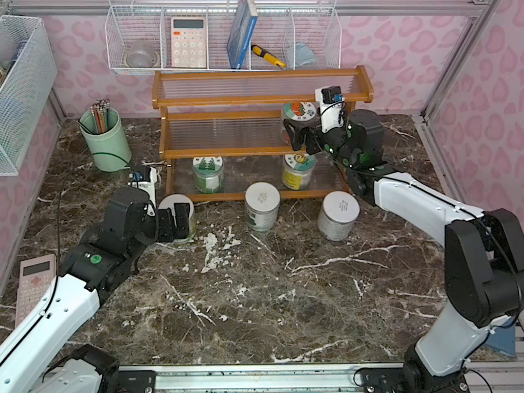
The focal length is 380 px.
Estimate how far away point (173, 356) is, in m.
0.796
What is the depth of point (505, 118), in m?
0.959
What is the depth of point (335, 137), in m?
0.792
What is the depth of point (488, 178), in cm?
100.9
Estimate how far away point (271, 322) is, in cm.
83.6
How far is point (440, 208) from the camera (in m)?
0.550
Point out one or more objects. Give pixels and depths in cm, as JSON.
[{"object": "blue book", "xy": [240, 35], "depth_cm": 90.5}, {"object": "bottom left green-lid jar", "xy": [208, 171], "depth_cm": 97.3}, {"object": "glass bowl in basket", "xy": [137, 58], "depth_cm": 98.0}]
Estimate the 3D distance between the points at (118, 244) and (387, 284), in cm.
63.8
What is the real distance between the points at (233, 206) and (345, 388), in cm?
46.7
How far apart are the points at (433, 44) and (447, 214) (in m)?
0.727
